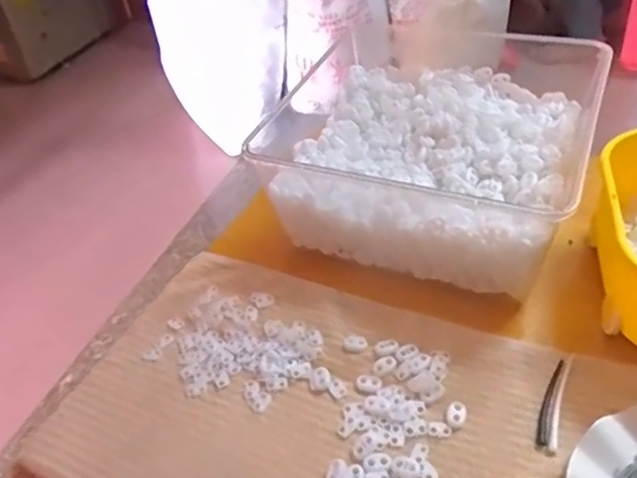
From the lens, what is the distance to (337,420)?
18.93 inches

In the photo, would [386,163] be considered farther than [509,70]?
No

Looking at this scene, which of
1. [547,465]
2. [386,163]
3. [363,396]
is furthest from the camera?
[386,163]

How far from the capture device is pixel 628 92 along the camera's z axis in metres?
1.820

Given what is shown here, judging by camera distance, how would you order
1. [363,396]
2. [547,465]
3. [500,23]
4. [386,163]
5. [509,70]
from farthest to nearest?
[509,70] → [500,23] → [386,163] → [363,396] → [547,465]

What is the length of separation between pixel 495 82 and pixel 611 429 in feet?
1.353

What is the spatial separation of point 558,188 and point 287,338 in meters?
0.288

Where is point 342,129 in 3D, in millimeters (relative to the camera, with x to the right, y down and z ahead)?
(28, -127, 667)

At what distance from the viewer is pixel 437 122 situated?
62.4 cm

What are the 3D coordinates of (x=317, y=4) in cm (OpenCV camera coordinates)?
(-0.2, -62.5, 153.8)

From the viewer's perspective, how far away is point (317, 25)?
1.557 m

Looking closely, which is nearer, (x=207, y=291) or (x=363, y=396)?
(x=363, y=396)

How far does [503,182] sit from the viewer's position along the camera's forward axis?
57.1cm

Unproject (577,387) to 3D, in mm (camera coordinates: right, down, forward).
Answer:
(215, 123, 479)

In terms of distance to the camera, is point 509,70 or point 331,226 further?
point 509,70

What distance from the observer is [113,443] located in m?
0.490

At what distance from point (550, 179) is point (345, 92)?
27.9cm

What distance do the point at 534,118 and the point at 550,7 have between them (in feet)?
6.393

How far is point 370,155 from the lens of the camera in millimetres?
634

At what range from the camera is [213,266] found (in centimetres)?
63.1

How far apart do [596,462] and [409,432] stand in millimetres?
137

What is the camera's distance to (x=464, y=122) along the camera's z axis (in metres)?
0.616

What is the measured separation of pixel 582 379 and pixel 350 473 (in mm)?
211
